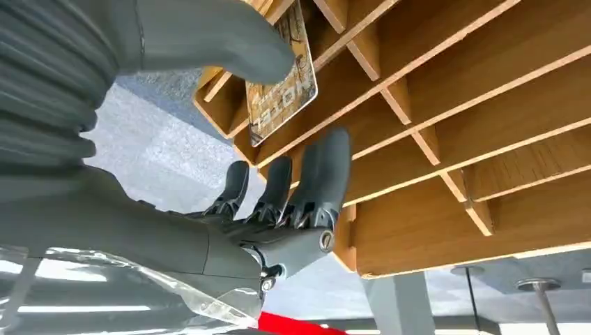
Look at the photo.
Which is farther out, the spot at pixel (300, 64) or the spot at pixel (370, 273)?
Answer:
the spot at pixel (370, 273)
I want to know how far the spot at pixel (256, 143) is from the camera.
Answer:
about 17.9 centimeters
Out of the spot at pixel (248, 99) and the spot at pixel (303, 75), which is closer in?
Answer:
the spot at pixel (303, 75)
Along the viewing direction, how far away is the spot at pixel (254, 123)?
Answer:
about 18.3 centimeters
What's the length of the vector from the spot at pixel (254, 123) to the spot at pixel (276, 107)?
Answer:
about 2.2 centimeters
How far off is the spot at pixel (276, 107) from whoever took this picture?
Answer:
about 16.8 centimeters
